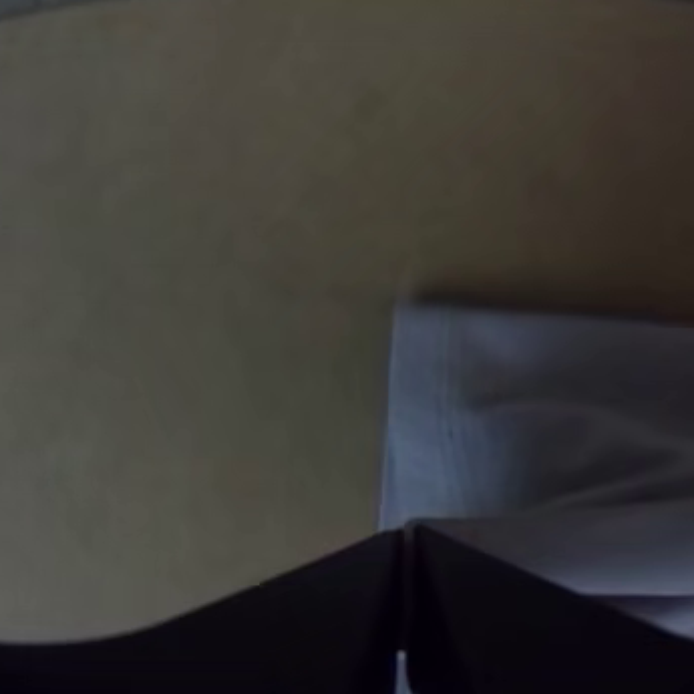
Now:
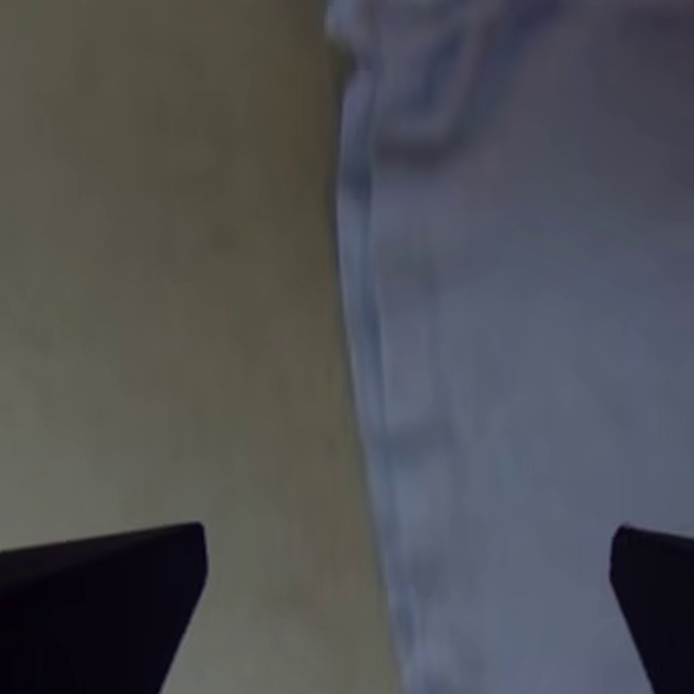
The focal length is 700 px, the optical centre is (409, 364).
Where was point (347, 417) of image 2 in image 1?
out of view
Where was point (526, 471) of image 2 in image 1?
out of view
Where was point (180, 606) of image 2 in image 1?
on the gripper
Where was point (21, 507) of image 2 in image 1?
out of view
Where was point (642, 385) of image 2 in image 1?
out of view
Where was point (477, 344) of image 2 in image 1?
out of view
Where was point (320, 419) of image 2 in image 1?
out of view
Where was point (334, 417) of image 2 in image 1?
out of view
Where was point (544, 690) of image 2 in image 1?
out of view
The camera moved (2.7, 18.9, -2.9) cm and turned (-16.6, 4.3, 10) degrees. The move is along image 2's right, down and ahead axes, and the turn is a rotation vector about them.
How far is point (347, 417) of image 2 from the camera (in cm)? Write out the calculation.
Match in image 1: out of view, so can't triangulate
Depth by eye ≈ 21.7 cm
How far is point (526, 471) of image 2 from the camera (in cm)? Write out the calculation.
Match in image 1: out of view, so can't triangulate
Depth by eye ≈ 22.1 cm
